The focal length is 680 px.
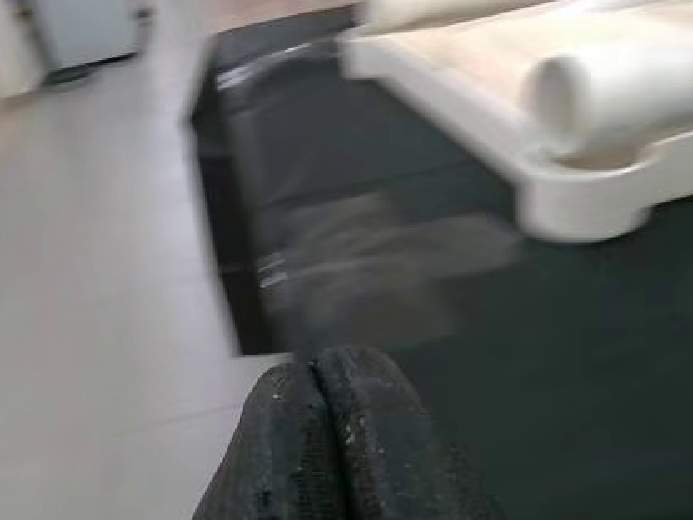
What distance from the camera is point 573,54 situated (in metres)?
0.315

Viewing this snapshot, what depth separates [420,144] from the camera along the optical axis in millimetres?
474

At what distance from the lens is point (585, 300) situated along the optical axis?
0.302 m

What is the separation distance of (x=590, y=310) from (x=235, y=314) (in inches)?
31.66

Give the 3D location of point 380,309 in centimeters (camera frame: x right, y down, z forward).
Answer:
(1.5, 2.3, 31.4)

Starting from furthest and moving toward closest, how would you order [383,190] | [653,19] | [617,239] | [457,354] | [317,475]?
[653,19], [383,190], [617,239], [457,354], [317,475]

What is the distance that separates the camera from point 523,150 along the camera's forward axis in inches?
14.10

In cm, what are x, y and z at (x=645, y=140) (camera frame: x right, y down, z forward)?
(13.2, -5.2, 31.8)

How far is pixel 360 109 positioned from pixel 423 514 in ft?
1.664

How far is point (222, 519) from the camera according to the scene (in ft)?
0.209

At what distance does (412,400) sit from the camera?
81mm

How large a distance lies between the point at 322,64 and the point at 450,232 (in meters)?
0.361

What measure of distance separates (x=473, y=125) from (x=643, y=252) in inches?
5.66

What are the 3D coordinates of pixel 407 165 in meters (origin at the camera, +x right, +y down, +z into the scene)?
(0.038, -0.060, 0.445)

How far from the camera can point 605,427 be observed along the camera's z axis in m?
0.237

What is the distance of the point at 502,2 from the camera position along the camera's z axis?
60.8cm

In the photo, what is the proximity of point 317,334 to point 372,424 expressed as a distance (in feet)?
0.752

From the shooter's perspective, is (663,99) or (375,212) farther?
(375,212)

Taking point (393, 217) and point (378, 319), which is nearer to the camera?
point (378, 319)

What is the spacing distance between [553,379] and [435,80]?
0.279m

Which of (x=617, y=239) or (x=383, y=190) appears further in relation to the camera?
(x=383, y=190)

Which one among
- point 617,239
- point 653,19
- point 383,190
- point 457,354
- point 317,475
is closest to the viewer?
point 317,475

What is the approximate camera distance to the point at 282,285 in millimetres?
342
